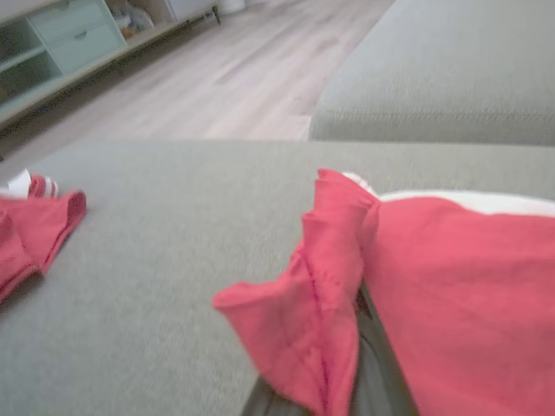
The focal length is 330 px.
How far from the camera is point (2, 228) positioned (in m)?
0.299

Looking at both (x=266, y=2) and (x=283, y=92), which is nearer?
(x=283, y=92)

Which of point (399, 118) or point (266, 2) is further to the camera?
point (266, 2)

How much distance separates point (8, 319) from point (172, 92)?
1729mm

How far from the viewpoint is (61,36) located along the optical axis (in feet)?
6.196

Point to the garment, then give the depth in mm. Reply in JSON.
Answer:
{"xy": [514, 291], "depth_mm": 136}

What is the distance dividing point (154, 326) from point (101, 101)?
2.126 m

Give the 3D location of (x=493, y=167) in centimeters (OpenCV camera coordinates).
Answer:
(17.4, -3.4, 24.5)

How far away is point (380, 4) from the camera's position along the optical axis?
217.1cm

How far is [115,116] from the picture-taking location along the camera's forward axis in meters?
1.787

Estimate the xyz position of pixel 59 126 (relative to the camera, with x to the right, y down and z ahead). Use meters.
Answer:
(-1.110, -0.413, 1.895)

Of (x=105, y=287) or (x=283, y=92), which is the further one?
(x=283, y=92)

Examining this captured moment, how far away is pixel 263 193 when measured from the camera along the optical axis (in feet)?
0.959

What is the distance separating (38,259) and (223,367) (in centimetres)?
20.9

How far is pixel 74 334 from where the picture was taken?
230mm

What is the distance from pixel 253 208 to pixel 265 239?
42 mm

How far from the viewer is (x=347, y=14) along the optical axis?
215.6 centimetres

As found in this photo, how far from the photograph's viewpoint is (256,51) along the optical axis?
6.623 ft
